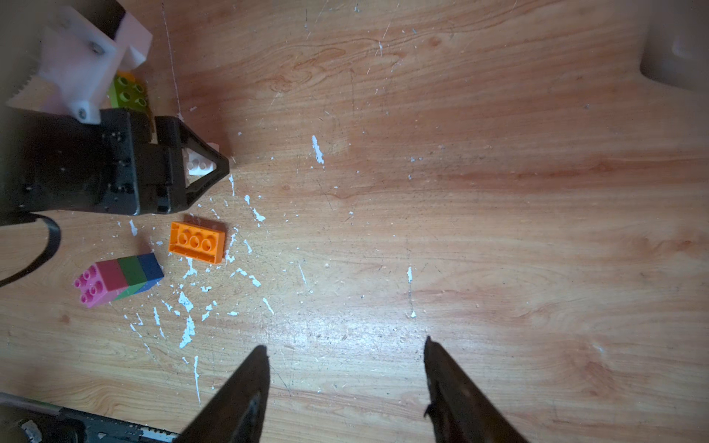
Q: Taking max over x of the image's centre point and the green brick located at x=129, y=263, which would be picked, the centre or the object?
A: the centre
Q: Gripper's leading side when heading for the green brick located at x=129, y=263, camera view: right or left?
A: left
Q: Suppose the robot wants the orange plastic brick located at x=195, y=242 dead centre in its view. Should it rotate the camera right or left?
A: left
